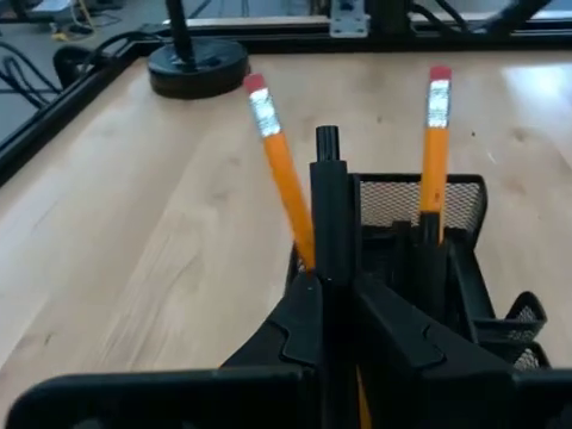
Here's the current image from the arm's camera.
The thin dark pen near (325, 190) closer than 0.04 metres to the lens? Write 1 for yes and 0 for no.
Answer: 0
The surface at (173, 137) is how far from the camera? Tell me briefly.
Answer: Looks like 0.394 metres.
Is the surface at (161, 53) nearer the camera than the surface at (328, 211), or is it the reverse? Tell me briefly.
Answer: That would be the surface at (328, 211).
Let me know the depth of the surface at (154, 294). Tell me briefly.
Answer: Depth: 0.249 metres.
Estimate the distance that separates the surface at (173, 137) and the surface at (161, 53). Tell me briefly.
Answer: It's about 0.171 metres.
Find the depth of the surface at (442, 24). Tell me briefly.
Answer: That's 0.516 metres.
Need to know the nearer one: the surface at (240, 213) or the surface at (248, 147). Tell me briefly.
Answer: The surface at (240, 213) sits closer.
